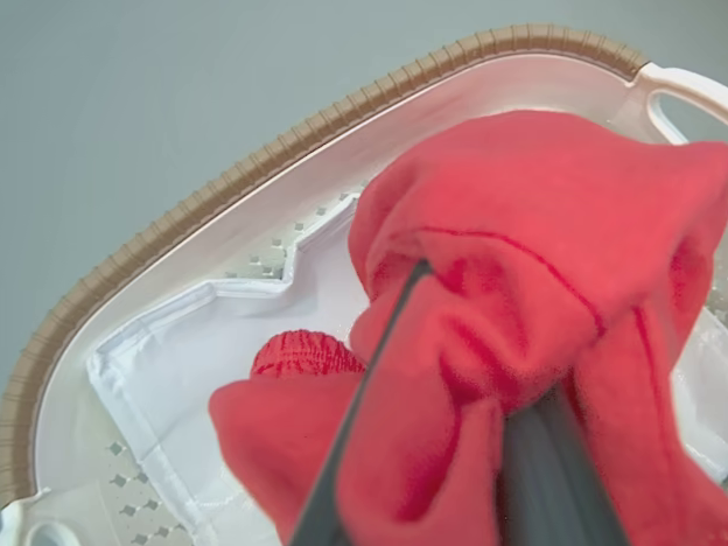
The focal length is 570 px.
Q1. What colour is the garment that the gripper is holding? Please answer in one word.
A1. Red

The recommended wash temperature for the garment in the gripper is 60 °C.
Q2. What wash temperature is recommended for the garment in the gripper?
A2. 60 °C

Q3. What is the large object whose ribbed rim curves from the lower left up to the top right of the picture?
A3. It is a laundry basket with a handle and a tan rim.

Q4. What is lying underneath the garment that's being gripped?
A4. A white piece of cloth is lying under the garment.

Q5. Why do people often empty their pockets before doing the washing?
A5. They do it so that things like tissues, coins or keys don't get wet or make a mess in the machine.

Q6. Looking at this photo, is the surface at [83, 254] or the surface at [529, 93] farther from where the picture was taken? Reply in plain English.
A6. Of the surface at [83, 254] and the surface at [529, 93], the camera is farther from the surface at [83, 254].

